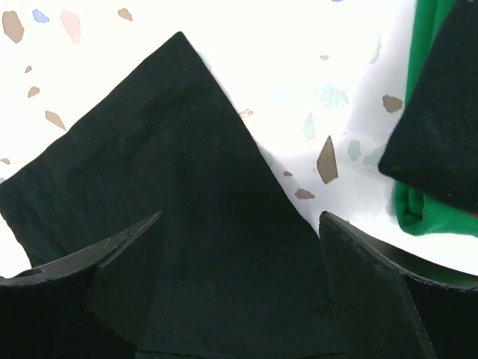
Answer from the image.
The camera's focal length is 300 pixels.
Prompt: Name the object, the folded black cloth @ 441,112 or the sleeve @ 187,149, that is farther from the gripper's fingertips.
Response: The folded black cloth.

Prompt: Should the green t-shirt @ 418,212 be slid right or left to be centred horizontally, assuming the camera doesn't move?
Response: Left.

Prompt: vertically in the picture, does the sleeve @ 187,149 go down or up to reach the green t-shirt @ 418,212?
Response: Down.

Prompt: Would carrying the folded black cloth @ 441,112 to the green t-shirt @ 418,212 move it farther from the camera or closer to the camera?
Response: Farther.

